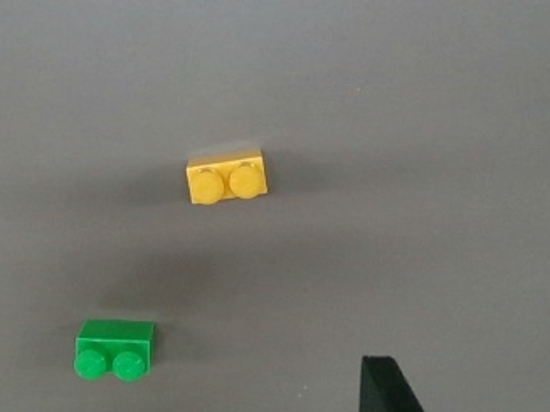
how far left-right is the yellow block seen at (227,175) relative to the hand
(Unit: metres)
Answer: right 0.022 metres
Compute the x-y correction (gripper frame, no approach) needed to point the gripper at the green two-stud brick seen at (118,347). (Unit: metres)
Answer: left 0.069 metres and down 0.159 metres
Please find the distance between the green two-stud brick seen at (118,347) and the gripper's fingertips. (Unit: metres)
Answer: approximately 0.410 metres
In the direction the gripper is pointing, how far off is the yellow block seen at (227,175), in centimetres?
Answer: approximately 35.8 centimetres
